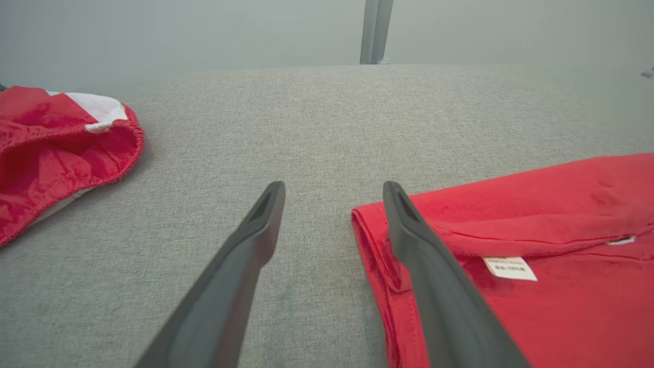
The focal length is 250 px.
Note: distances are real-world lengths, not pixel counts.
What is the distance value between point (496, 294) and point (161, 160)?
0.29 m

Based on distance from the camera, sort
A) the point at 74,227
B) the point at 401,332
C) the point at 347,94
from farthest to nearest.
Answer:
the point at 347,94 > the point at 74,227 > the point at 401,332

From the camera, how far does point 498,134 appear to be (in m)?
0.25

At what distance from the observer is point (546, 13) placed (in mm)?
617

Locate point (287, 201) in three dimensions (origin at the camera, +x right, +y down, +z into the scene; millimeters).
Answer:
(-30, 20, 198)

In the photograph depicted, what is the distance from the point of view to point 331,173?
21.7 centimetres

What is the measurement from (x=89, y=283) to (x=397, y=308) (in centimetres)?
19.8

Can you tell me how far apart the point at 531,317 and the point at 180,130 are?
1.079 feet

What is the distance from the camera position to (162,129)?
0.26 meters

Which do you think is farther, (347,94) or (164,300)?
(347,94)

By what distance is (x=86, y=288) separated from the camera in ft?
0.51

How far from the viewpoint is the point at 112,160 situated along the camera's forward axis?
0.22m

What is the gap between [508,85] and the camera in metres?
0.34

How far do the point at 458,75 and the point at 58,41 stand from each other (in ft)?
2.86

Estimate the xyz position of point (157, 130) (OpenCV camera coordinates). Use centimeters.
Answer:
(-17.8, -4.8, 25.8)

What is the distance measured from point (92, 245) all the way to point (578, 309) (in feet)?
1.10

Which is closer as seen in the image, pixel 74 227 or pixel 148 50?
pixel 74 227

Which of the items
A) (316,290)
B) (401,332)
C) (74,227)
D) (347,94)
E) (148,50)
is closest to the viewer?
(401,332)

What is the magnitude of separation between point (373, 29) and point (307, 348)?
68.6 centimetres

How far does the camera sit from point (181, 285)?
0.16 metres

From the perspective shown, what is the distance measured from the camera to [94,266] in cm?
16.4

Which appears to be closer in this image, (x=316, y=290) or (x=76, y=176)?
(x=316, y=290)

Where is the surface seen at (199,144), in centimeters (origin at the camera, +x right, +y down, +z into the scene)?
(-12.4, -3.1, 24.1)
